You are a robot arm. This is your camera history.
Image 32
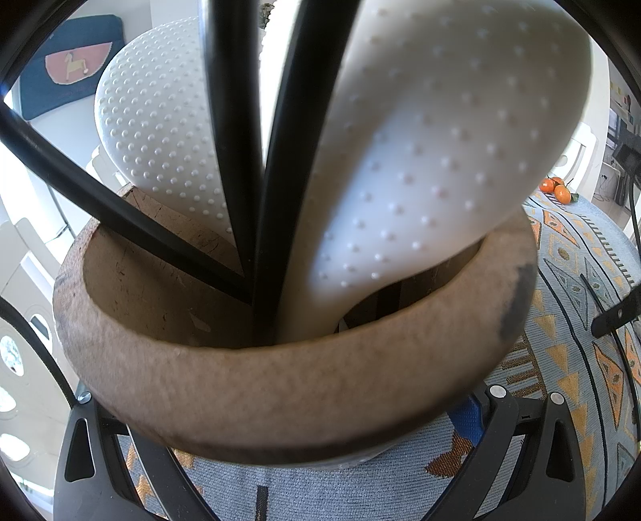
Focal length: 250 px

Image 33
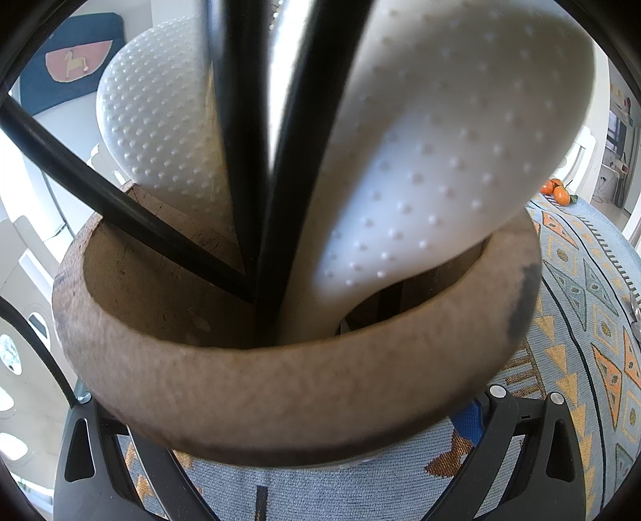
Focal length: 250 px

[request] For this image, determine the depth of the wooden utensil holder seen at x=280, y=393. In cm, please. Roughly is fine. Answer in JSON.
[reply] {"answer_cm": 4}
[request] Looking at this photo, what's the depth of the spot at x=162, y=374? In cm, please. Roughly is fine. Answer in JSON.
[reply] {"answer_cm": 4}
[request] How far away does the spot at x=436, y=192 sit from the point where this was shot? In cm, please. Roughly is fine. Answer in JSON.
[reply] {"answer_cm": 4}
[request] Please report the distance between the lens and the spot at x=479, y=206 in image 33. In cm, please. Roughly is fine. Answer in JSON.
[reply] {"answer_cm": 4}
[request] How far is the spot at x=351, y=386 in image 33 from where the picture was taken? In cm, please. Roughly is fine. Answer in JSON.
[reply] {"answer_cm": 4}
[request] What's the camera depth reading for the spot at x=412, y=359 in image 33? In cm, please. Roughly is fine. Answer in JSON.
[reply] {"answer_cm": 4}
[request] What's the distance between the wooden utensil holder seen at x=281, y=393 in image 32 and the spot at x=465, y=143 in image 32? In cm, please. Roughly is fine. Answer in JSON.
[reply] {"answer_cm": 6}
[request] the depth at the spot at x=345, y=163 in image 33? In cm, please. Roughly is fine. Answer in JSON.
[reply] {"answer_cm": 5}
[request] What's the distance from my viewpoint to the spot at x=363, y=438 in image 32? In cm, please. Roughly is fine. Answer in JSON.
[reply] {"answer_cm": 4}
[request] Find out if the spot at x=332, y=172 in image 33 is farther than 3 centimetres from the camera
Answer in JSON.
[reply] {"answer": true}
